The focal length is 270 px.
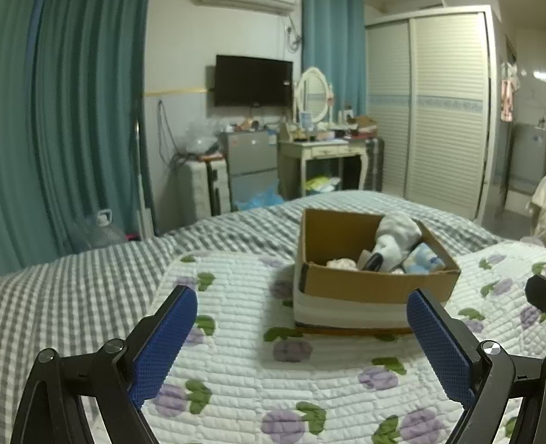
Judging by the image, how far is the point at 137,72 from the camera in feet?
5.416

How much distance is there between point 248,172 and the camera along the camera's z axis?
1932mm

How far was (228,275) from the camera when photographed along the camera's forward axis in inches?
17.63

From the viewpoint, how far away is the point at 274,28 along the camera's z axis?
2.013 metres

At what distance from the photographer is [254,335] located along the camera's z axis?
0.340 m

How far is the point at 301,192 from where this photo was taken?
2.225 m

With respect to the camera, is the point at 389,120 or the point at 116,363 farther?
the point at 389,120

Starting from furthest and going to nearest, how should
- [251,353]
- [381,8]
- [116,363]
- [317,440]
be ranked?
[381,8] > [251,353] > [317,440] > [116,363]

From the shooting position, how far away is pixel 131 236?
1.988 meters

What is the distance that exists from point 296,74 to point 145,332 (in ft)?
8.506

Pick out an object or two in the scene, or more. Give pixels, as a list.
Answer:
- bed (58, 293)

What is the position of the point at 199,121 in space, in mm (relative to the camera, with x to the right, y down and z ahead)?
(-576, -764, 1963)

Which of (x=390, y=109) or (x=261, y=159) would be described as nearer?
(x=261, y=159)

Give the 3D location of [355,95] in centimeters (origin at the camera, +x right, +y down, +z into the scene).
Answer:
(86.2, -134.4, 259.9)

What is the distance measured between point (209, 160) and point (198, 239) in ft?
4.249

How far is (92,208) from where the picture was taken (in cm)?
175.9

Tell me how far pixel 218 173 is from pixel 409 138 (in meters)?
1.855

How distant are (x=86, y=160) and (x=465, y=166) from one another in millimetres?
3044
